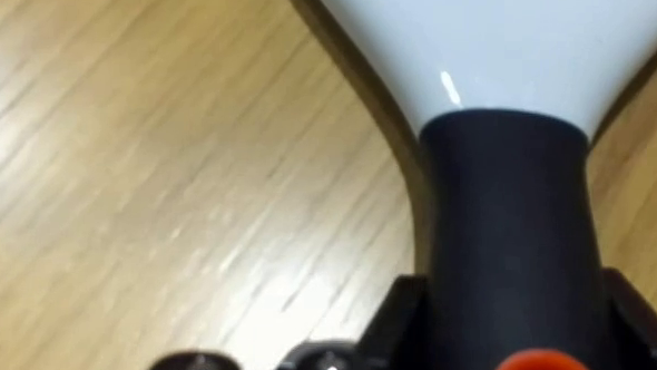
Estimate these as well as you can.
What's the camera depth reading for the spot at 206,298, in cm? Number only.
16.6
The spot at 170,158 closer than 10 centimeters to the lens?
No
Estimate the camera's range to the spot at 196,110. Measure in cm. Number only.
18.7
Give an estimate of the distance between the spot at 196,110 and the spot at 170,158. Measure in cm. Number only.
1.4
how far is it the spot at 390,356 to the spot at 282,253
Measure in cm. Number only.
5.3
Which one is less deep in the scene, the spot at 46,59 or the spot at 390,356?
spot at 390,356
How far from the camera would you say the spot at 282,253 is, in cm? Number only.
17.3
